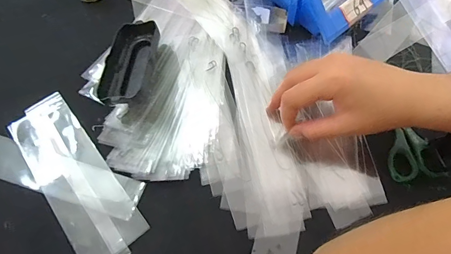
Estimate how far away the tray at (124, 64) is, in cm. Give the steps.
Endpoints: (139, 21), (115, 106)
Actual size ≈ 9.9 cm
Size in pixels = √((139 − 115)² + (106 − 21)²) = 88 px
Focal length ≈ 330 px
Depth = focal length × actual size / size in pixels = 330 × 9.9 / 88 = 37.1 cm
